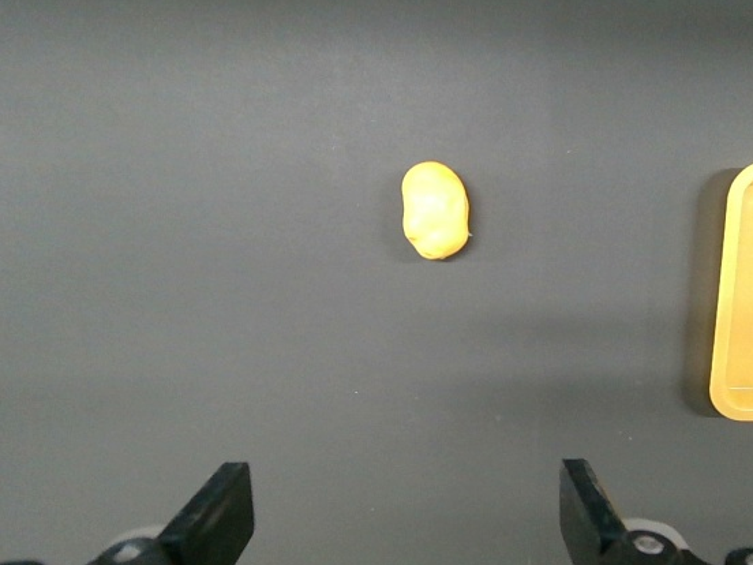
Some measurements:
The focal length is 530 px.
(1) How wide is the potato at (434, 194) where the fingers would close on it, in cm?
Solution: 6.2cm.
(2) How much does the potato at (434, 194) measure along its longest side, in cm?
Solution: 9.4cm.
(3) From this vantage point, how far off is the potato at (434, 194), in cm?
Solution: 50.5cm.
